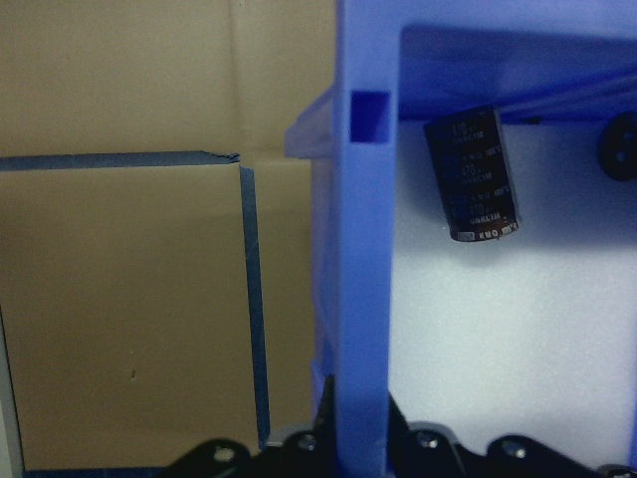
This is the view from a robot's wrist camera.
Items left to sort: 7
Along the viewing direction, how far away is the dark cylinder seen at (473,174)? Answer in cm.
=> 22.1 centimeters
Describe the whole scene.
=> A blue plastic bin with a pale bottom fills the right side, holding a dark cylindrical component and another dark round item that is partly cut off. To the left is a brown cardboard-like surface with dark tape lines. Black gripper parts with metal screws show along the bottom edge.
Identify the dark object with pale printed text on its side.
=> It looks like an electrolytic capacitor.
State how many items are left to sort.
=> 7 items
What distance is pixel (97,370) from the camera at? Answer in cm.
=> 34.9 centimeters
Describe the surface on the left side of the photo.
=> It is a brown, cardboard-like surface marked with strips of dark tape.
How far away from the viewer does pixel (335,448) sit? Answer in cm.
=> 11.4 centimeters
